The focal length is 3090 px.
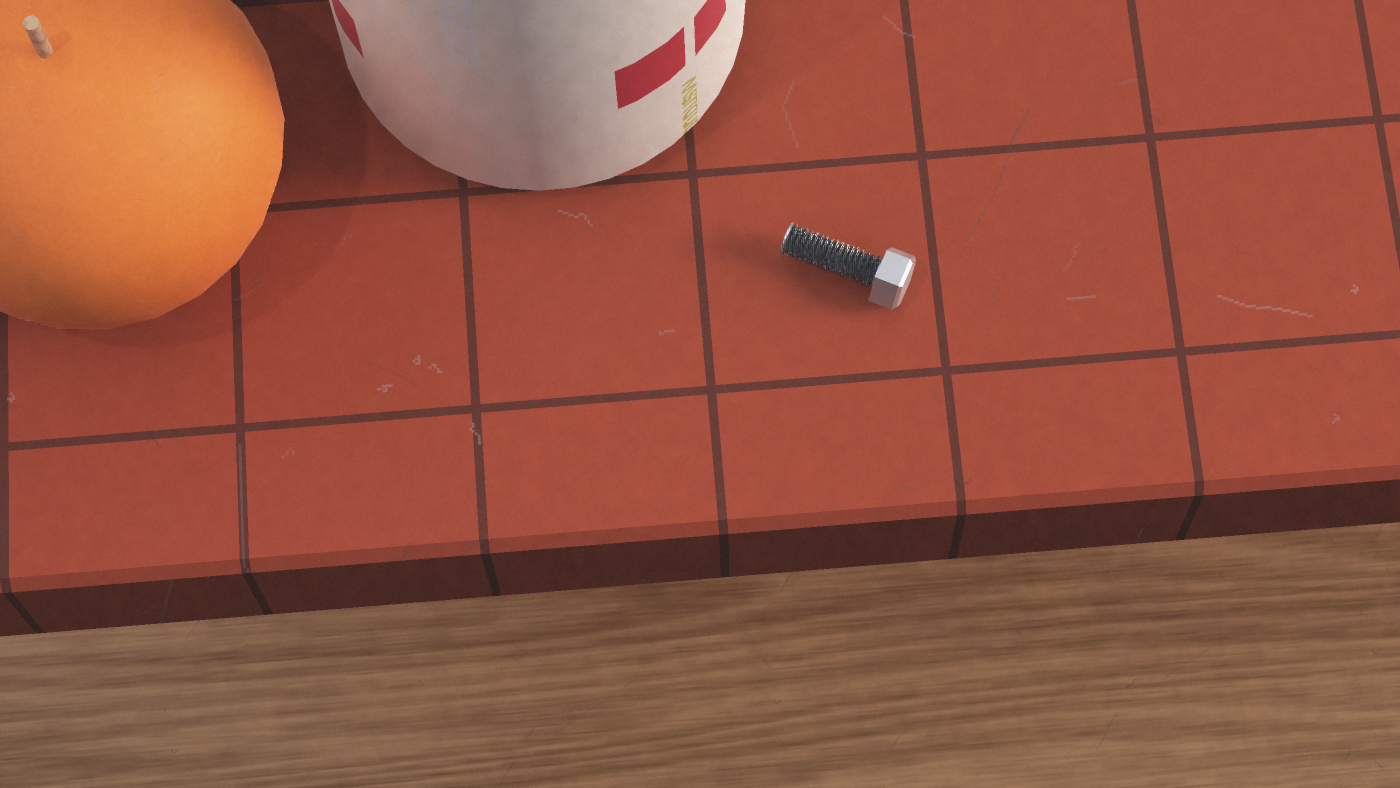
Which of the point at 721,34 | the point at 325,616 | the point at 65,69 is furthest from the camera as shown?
the point at 325,616

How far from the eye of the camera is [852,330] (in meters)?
0.536

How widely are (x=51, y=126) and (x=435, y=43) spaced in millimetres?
62

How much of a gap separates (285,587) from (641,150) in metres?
0.098

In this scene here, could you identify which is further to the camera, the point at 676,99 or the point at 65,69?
the point at 676,99

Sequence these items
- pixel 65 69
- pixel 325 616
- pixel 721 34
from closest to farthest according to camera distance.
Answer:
1. pixel 65 69
2. pixel 721 34
3. pixel 325 616

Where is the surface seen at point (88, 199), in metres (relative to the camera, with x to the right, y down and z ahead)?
(-0.097, -0.031, 0.488)

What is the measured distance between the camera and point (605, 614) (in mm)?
1162

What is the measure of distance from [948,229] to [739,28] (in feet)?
0.167

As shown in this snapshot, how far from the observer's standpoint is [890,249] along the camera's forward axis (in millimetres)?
533

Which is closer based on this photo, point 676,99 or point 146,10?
point 146,10

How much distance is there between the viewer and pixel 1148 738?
114.3 cm

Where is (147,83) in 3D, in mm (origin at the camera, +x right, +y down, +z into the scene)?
(-88, -49, 490)

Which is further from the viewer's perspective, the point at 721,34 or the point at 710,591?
the point at 710,591

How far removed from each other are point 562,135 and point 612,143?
0.012 m

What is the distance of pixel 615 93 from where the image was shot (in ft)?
1.672

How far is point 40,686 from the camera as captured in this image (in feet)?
3.793

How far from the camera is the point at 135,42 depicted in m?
0.491

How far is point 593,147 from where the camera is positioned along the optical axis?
526 millimetres

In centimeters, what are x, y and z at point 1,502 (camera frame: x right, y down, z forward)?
(-11.9, 1.9, 52.8)

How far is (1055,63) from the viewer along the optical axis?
55.2cm

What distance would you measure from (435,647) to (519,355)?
636 millimetres

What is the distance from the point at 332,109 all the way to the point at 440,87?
0.167 feet
